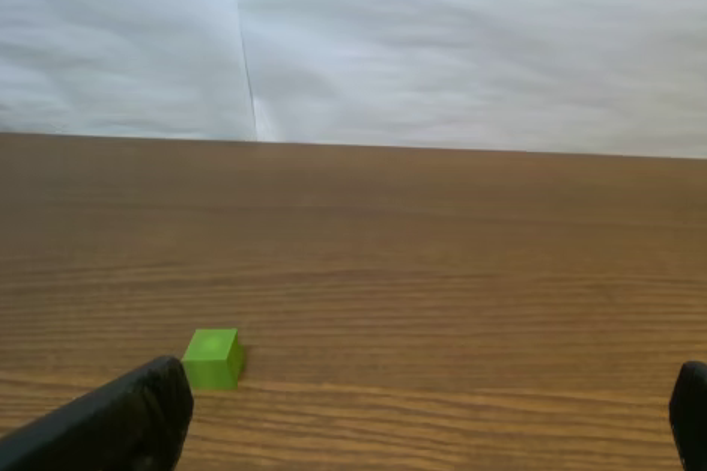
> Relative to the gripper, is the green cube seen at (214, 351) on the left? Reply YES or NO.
YES.
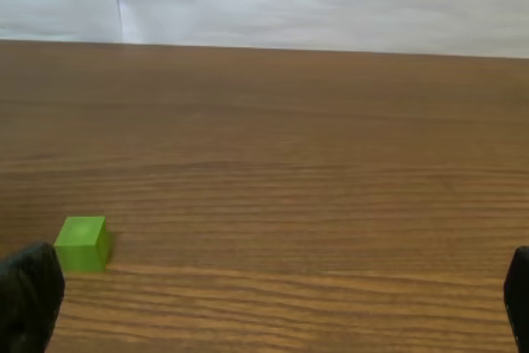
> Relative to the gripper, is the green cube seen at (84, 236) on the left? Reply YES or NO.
YES.
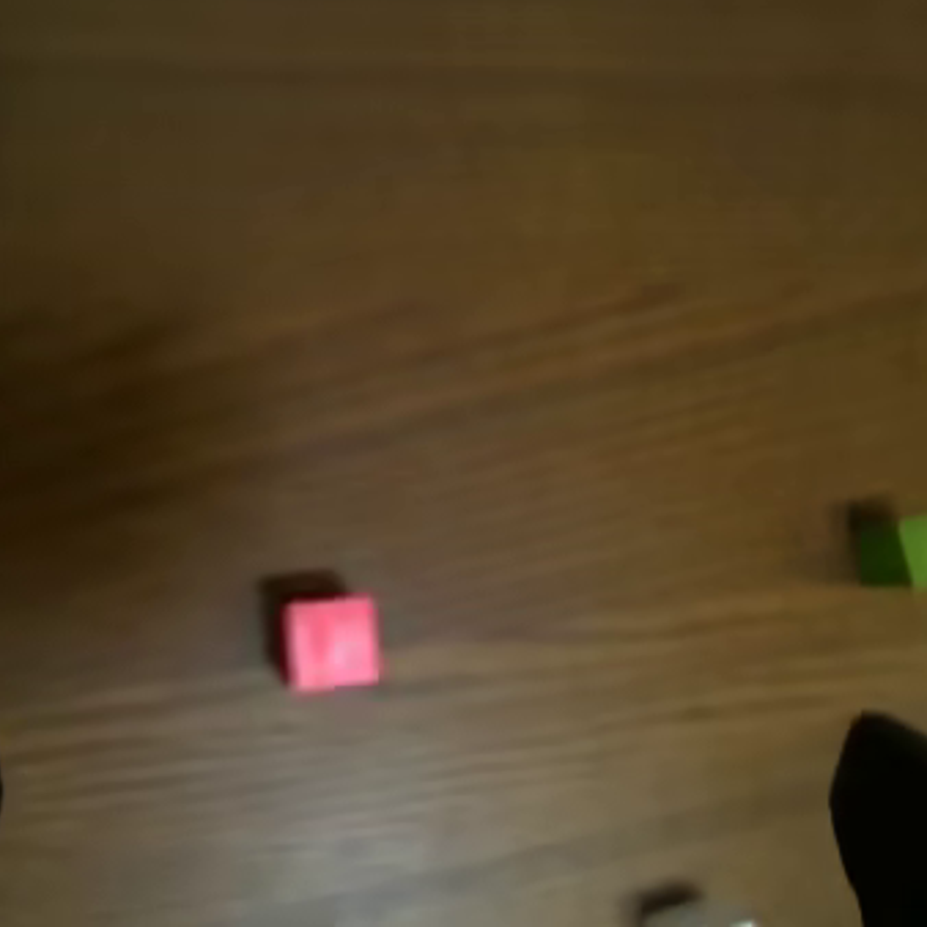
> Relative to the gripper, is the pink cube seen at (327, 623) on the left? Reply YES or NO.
YES.
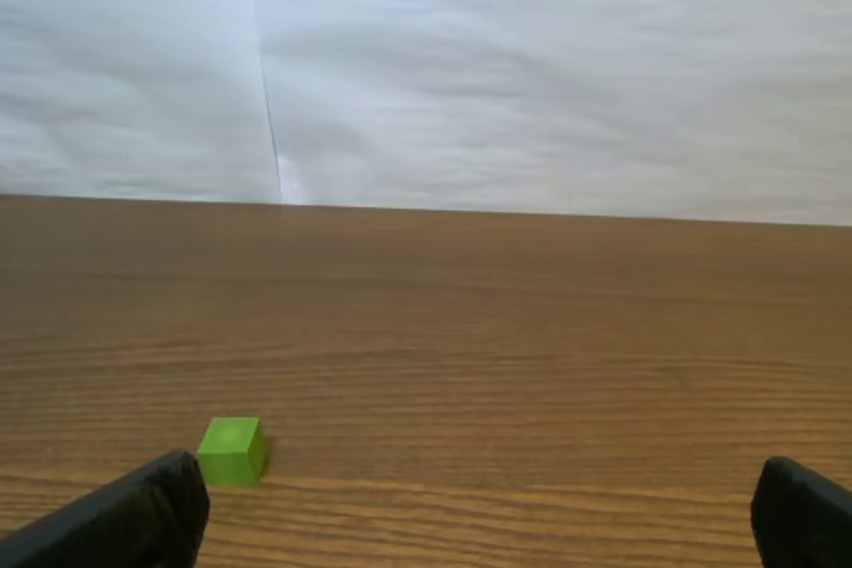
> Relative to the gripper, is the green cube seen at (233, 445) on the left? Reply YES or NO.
YES.
